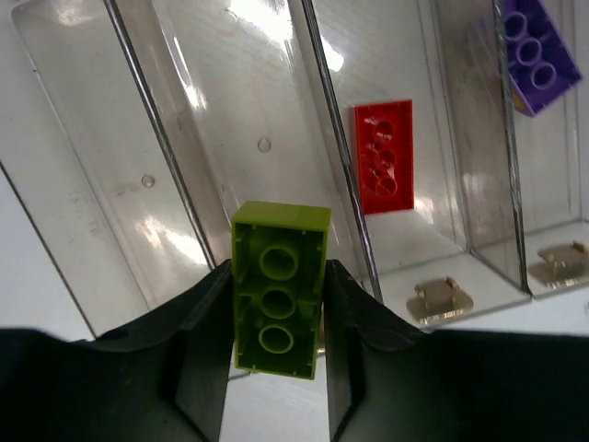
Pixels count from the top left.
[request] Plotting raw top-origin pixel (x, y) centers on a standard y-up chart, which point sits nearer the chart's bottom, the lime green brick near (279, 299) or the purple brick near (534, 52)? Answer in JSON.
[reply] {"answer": "the purple brick"}
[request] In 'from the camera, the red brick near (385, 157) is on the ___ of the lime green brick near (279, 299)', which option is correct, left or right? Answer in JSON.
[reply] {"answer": "right"}
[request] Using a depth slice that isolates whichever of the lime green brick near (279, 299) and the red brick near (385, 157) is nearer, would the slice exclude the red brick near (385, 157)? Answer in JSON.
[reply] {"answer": "yes"}
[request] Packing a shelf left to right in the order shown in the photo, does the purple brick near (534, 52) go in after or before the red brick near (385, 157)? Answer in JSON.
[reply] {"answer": "after"}
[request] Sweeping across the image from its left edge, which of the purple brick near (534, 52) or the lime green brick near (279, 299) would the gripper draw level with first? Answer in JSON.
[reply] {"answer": "the lime green brick"}
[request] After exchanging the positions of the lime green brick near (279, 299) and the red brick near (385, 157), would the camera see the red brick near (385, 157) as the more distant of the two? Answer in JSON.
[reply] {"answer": "no"}
